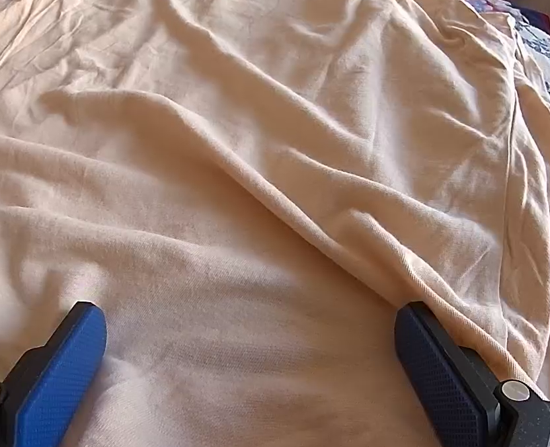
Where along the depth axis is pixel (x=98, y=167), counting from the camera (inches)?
6.6
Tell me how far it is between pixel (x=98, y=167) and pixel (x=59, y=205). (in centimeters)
2.5
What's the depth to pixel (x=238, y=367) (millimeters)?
113
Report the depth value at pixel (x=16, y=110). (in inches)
8.0
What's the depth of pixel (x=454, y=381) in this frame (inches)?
3.2
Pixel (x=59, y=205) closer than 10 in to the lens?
Yes
